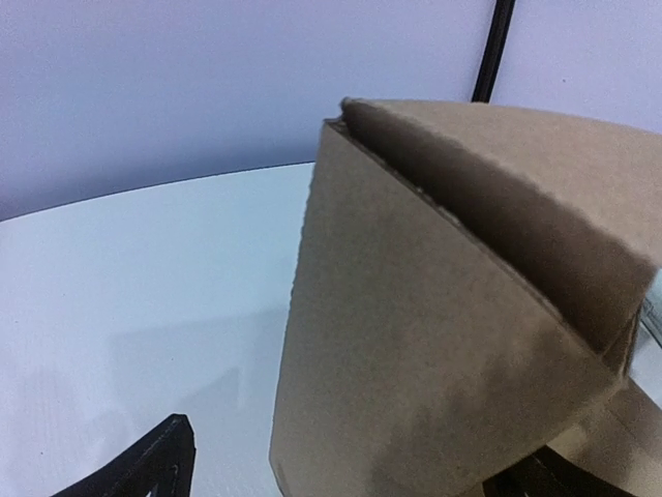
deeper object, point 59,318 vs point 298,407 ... Point 59,318.
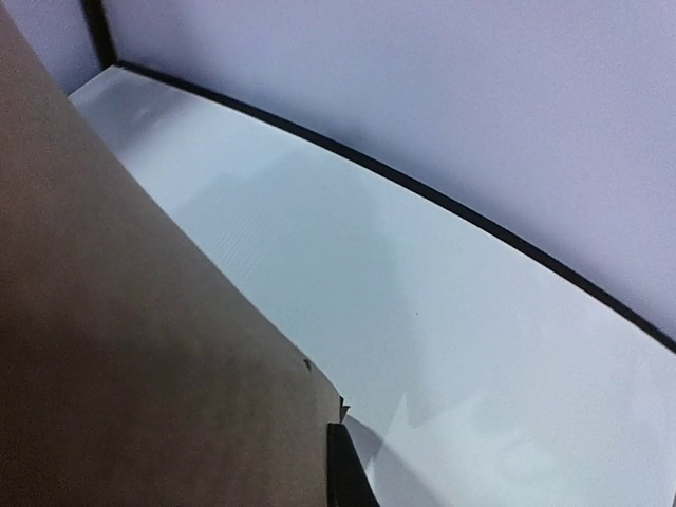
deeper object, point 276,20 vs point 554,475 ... Point 276,20.
